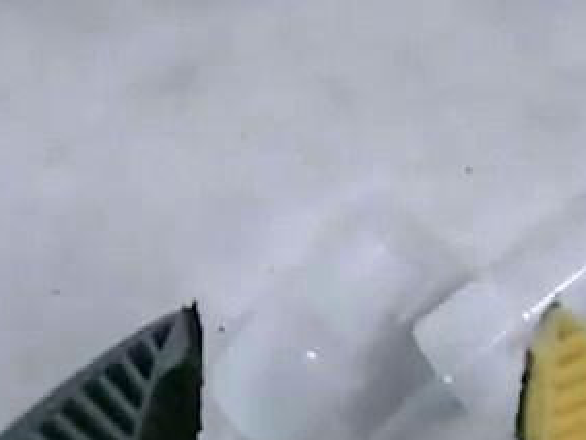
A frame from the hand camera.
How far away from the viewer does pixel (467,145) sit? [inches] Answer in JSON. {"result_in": 6.3}
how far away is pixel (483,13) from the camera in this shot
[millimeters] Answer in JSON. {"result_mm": 151}
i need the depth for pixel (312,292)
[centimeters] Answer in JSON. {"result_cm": 17.0}
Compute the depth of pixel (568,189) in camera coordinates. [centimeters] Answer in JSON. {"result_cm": 16.4}
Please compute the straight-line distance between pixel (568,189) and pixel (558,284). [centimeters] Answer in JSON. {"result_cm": 1.7}
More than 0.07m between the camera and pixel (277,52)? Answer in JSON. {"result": true}
